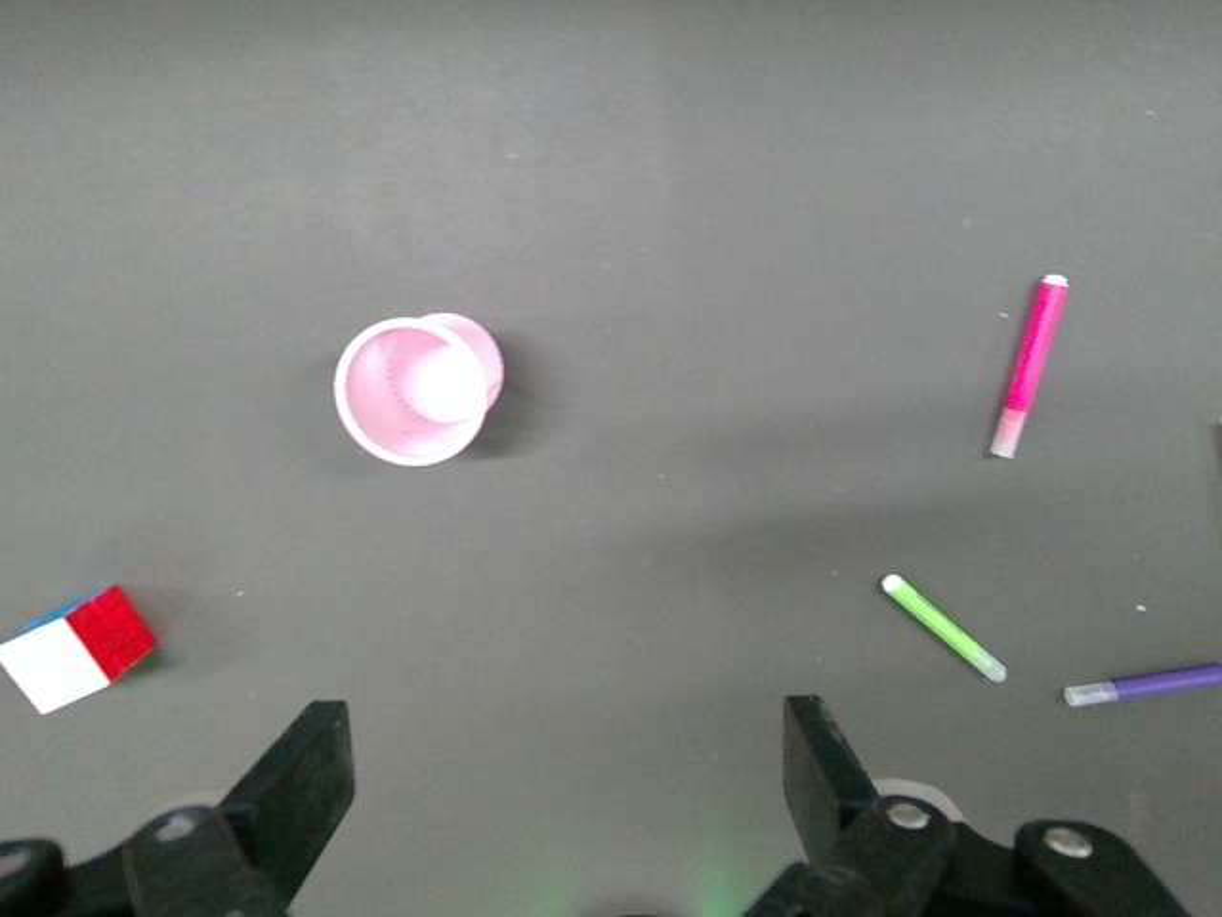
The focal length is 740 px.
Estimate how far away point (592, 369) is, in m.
0.54
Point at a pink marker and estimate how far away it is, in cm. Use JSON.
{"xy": [1054, 287], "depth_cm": 51.8}
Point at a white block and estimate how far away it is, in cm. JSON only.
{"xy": [48, 660], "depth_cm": 53.3}
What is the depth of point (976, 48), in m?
0.48
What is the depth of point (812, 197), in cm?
50.8
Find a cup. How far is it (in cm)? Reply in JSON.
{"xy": [417, 381], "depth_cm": 53.6}
